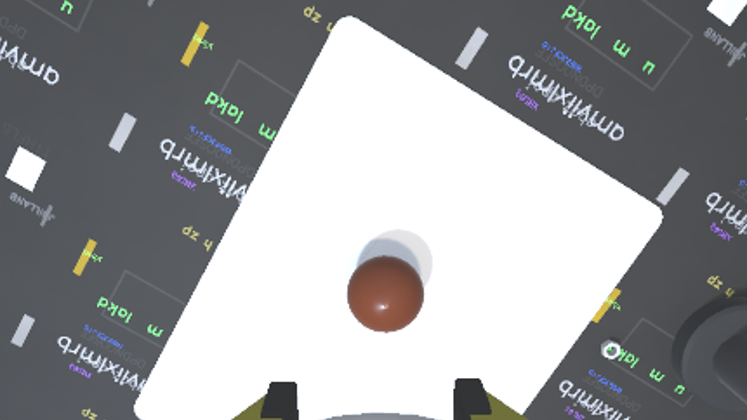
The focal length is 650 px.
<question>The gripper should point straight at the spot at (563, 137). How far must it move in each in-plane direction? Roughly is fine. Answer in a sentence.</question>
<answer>You'd go 14 cm right and 4 cm up.</answer>
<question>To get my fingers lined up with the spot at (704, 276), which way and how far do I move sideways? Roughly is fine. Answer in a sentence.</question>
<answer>It comes to 26 cm right.</answer>
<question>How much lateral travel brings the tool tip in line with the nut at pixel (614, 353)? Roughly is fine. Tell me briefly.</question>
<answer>Roughly 19 cm right.</answer>
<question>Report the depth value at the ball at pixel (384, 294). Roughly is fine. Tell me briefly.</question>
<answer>45 cm from the camera.</answer>
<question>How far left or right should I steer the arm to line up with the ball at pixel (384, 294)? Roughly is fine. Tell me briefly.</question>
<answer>From here, 1 cm right.</answer>
